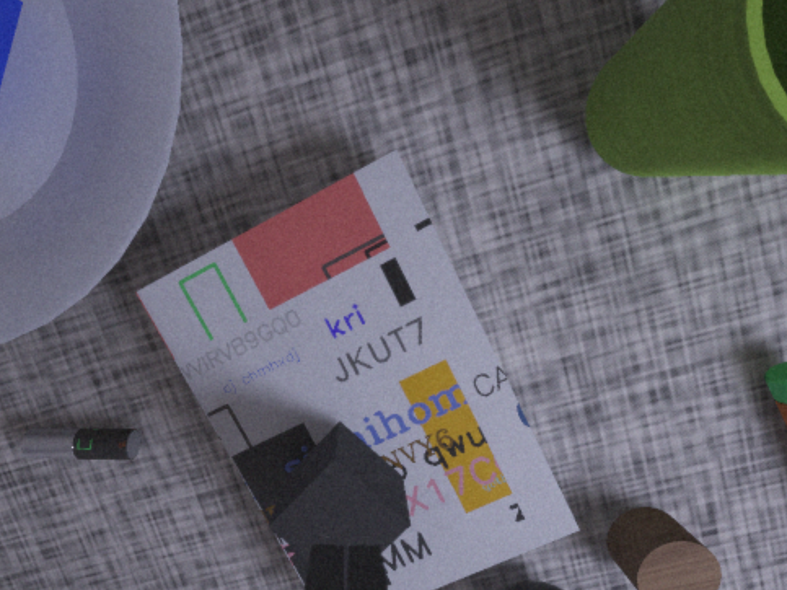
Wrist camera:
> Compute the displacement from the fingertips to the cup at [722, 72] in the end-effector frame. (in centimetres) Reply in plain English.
9 centimetres right, 12 centimetres up and 1 centimetre forward, relative to the hand.
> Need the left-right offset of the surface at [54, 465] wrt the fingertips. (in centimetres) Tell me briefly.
Best guess: 14 centimetres left.
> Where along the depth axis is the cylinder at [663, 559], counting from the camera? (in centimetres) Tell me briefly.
Roughly 20 centimetres.
